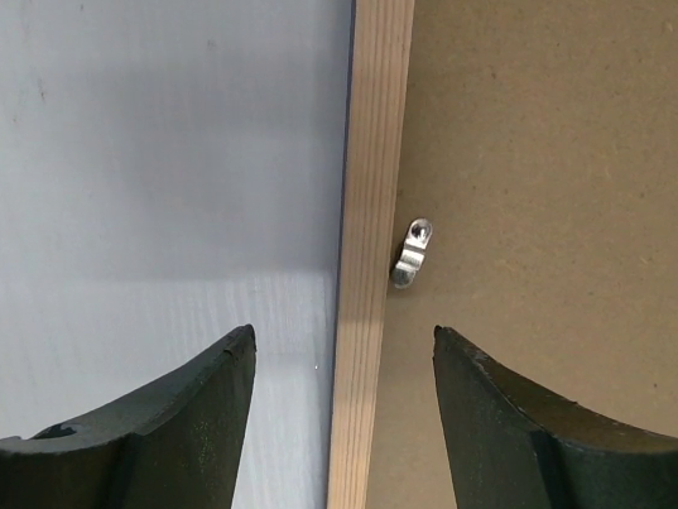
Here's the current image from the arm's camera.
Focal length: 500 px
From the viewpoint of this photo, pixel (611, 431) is 3 inches away.
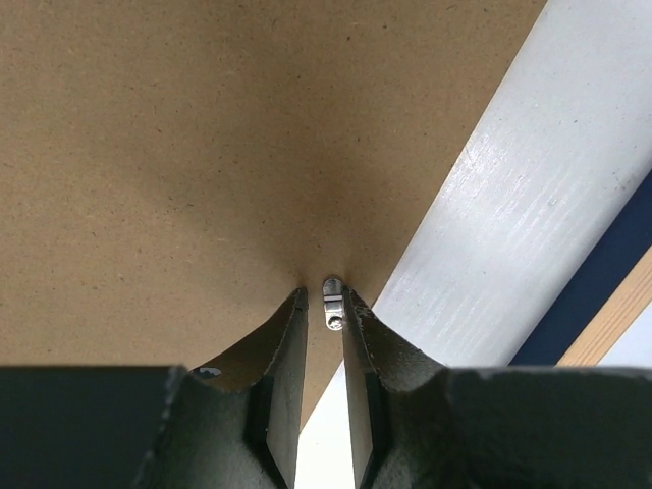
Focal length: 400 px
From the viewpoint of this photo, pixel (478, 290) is 6 inches away.
